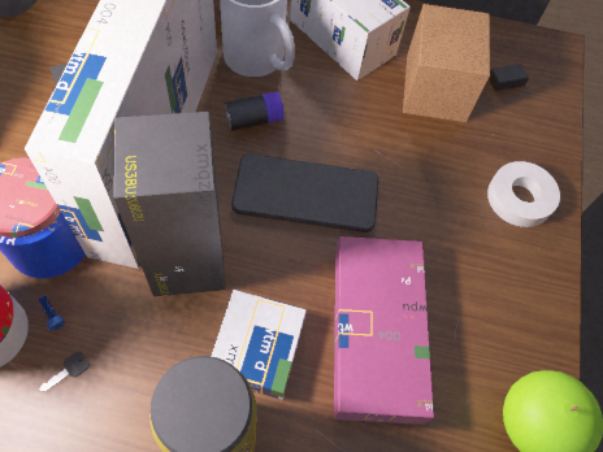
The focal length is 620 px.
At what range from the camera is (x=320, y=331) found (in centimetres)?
60.3

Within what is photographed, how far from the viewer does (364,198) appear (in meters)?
0.67

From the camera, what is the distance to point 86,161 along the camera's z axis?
1.458 ft

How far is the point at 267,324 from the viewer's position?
57.2 centimetres

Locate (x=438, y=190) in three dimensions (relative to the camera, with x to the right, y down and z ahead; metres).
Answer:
(0.151, -0.040, 0.686)

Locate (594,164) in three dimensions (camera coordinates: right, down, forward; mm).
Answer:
(845, -179, 1802)

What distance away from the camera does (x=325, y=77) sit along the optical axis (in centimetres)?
74.8

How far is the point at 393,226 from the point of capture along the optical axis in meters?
0.66

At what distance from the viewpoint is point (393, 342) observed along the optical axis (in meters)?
0.57

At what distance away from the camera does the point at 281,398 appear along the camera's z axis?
0.56 metres

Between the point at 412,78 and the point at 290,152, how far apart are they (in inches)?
6.29

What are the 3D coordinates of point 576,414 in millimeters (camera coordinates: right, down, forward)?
(223, 153, 511)

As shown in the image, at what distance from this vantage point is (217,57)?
0.75m
